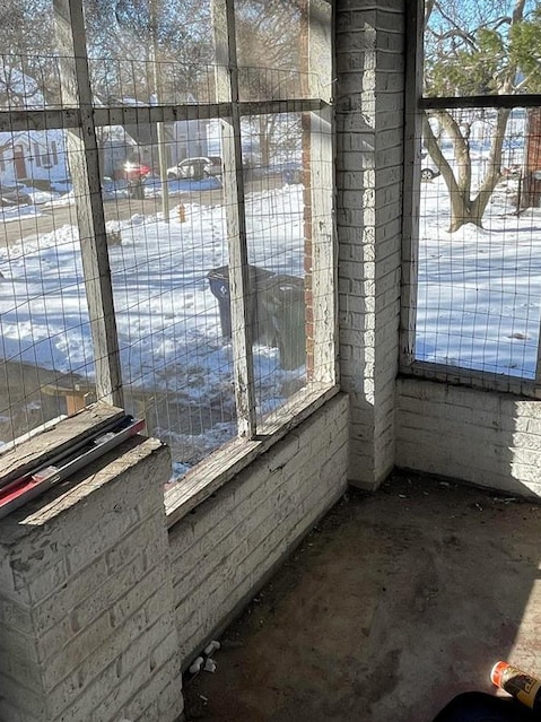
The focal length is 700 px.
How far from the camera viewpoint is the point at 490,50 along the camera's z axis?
3.26 meters

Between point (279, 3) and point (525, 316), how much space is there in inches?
76.7

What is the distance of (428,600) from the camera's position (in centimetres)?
315

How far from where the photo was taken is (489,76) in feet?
10.9

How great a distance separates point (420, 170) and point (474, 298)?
2.43 feet

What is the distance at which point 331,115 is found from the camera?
3.28 metres

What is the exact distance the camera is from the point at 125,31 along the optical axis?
2.14m

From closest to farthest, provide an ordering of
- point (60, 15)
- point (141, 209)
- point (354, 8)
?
point (60, 15) < point (141, 209) < point (354, 8)

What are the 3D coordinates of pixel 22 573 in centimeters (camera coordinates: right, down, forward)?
(-61, 52, 178)

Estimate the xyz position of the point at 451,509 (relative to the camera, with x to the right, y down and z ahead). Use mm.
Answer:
(967, 788, 3790)

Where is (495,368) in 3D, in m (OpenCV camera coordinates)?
(1.21, 0.04, 3.77)

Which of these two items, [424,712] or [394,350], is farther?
[394,350]

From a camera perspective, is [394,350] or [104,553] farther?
[394,350]

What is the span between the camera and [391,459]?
13.5 ft

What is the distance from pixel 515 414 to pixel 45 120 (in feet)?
9.15

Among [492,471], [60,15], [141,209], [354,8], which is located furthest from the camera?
[492,471]

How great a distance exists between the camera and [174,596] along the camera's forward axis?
8.63 feet

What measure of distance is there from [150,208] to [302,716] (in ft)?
6.19

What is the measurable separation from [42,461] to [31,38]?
45.6 inches

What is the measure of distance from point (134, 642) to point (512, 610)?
167 cm

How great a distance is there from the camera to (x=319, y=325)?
361 cm

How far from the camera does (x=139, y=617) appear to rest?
7.51 ft

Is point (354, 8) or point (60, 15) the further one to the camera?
point (354, 8)
